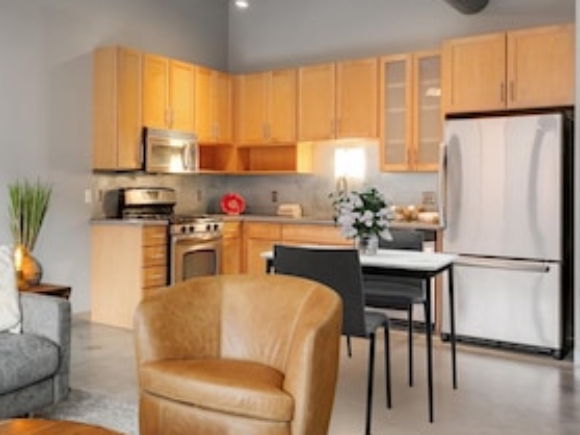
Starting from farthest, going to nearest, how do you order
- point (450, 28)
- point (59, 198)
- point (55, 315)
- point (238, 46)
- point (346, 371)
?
point (238, 46), point (450, 28), point (59, 198), point (346, 371), point (55, 315)

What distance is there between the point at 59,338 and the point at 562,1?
485cm

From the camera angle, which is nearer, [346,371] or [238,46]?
[346,371]

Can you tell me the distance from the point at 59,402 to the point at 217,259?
9.92ft

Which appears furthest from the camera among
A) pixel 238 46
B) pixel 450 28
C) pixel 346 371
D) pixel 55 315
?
pixel 238 46

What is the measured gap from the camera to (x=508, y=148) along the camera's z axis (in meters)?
5.17

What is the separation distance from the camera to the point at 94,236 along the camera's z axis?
218 inches

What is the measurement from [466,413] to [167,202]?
336cm

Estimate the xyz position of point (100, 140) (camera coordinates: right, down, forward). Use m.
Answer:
(-1.68, -0.68, 5.53)

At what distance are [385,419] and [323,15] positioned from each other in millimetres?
4515

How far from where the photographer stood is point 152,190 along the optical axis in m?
5.99

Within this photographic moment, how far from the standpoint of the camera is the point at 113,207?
5820 mm

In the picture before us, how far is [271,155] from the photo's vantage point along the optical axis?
7138mm

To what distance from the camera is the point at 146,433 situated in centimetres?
257

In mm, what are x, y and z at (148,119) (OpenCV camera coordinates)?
(-1312, -899, 5806)

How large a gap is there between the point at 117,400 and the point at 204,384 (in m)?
1.33

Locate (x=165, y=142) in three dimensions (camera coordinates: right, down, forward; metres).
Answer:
(-1.19, -0.70, 5.97)

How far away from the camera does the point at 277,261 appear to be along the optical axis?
363 cm

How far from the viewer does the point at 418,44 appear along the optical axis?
6332 millimetres

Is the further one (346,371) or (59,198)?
(59,198)

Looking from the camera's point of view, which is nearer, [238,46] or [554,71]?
[554,71]

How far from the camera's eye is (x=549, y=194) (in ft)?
16.6

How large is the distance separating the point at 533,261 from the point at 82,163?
11.9 feet
